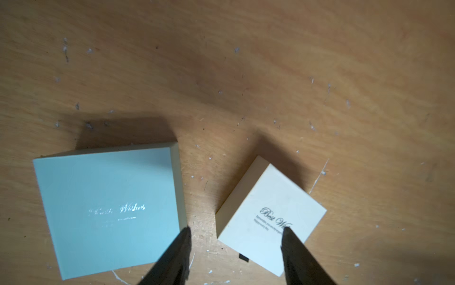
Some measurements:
**The gripper tips — how far from the small white box seen at (267, 204)? Measure in centimetres. Digits only.**
6.4

